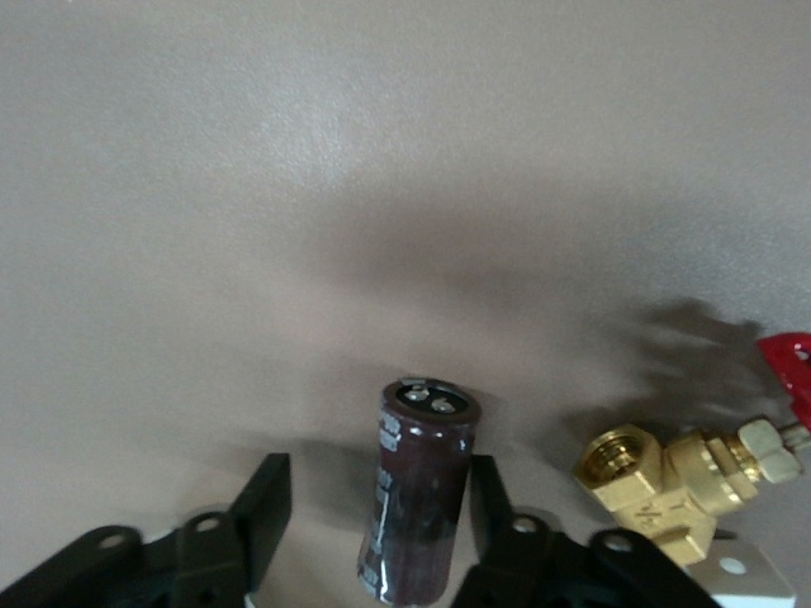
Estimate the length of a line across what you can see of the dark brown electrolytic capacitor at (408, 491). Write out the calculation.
Real span ≈ 2.5 cm
Endpoints: (376, 485), (461, 502)
Apparent span = √((461 - 376)² + (502 - 485)²) = 87 px
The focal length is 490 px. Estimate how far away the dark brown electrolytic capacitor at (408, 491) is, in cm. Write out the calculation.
Depth = focal length × real span / apparent span = 490 × 2.5 / 87 = 14.1 cm
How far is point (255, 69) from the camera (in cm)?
14.0
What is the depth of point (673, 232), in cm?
14.1
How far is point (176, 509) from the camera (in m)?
0.175
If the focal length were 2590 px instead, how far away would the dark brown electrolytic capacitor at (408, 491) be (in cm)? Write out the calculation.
Depth = focal length × real span / apparent span = 2590 × 2.5 / 87 = 74.4 cm
